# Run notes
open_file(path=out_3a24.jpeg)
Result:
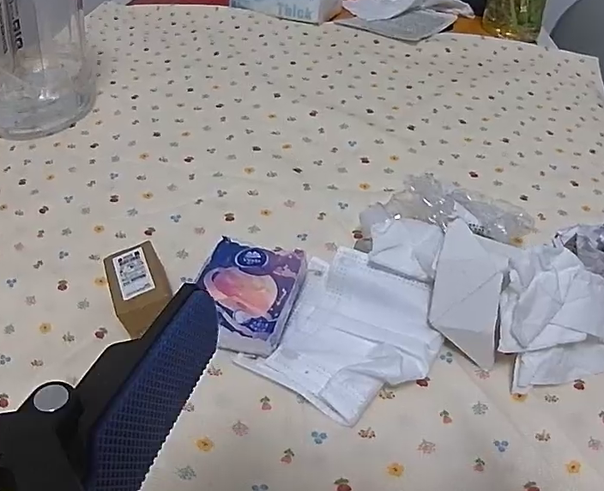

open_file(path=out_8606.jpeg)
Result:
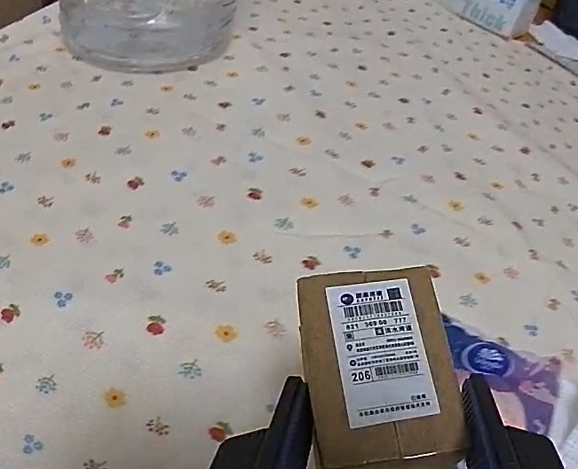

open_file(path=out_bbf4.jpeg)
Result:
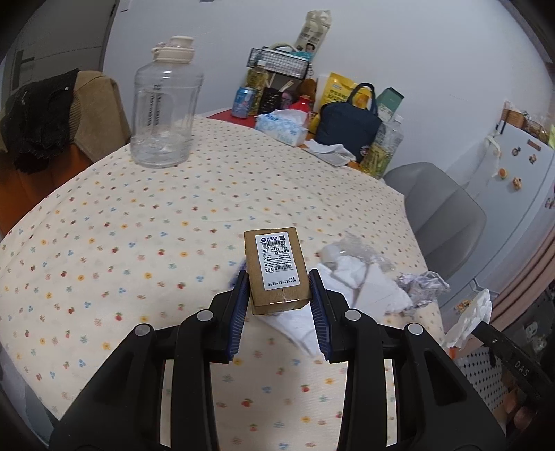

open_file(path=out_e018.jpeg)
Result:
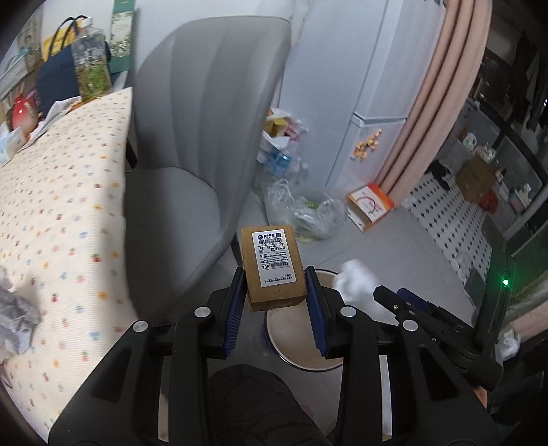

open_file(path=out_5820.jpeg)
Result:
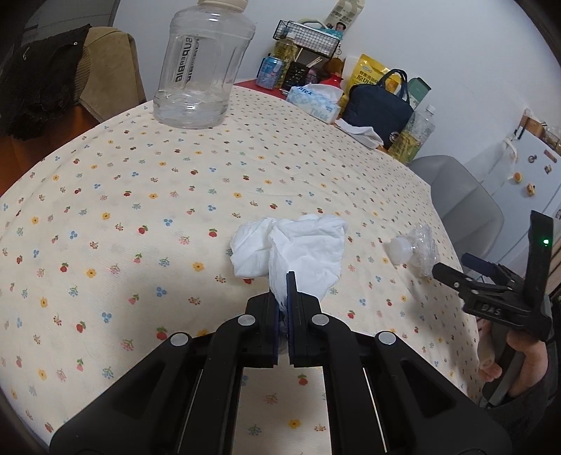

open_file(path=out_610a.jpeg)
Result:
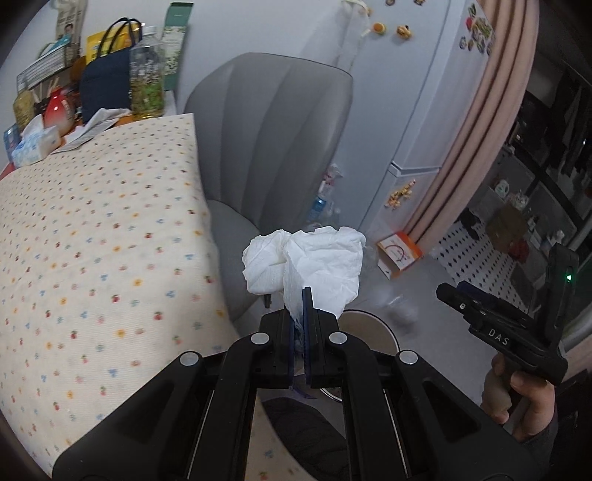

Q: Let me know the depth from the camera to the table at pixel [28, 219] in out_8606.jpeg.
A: 0.217 m.
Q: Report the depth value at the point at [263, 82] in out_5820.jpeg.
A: 0.579 m.
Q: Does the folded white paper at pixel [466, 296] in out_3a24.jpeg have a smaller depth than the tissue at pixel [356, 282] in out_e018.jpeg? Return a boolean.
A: True
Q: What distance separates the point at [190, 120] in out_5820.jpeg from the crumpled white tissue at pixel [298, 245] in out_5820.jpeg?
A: 0.240 m.
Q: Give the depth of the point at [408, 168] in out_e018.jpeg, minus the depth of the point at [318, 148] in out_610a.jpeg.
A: 0.594 m.
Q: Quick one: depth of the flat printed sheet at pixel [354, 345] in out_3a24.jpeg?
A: 0.278 m.
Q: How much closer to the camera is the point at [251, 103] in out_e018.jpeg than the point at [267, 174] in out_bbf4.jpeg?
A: 0.113 m.
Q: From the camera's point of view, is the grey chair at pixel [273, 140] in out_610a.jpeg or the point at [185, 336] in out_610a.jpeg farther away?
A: The grey chair at pixel [273, 140] in out_610a.jpeg.
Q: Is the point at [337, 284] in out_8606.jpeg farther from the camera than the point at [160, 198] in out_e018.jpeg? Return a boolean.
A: False
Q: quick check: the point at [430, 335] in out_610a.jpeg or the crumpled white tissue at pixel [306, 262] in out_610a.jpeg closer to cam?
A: The crumpled white tissue at pixel [306, 262] in out_610a.jpeg.
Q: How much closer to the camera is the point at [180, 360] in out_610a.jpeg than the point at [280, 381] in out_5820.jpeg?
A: 0.044 m.
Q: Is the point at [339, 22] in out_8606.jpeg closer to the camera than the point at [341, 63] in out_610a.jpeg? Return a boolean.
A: True
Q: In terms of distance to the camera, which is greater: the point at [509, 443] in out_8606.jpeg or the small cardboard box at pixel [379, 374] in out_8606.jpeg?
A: The small cardboard box at pixel [379, 374] in out_8606.jpeg.
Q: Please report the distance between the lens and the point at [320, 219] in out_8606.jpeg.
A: 0.253 m.
